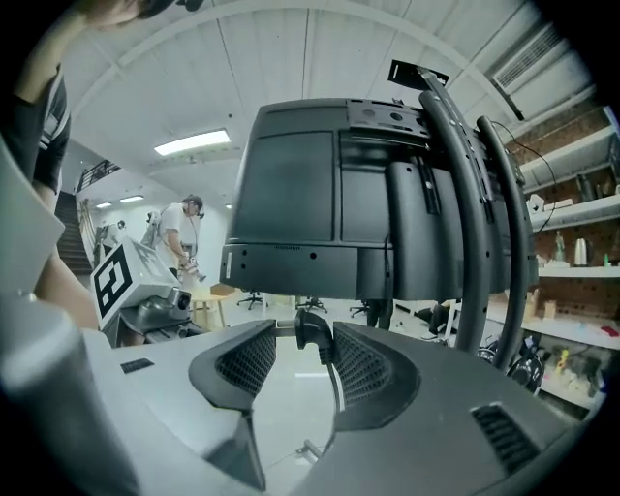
Q1. Looking at this photo, what's the depth of the spot at column 411, row 217?
A1. 25.9 cm

Q2. I want to know how far the spot at column 294, row 154 is from the camera.
A2. 35.0 cm

Q3. How do the spot at column 309, row 222 and the spot at column 214, row 145 compare, which is closer to the camera?
A3. the spot at column 309, row 222

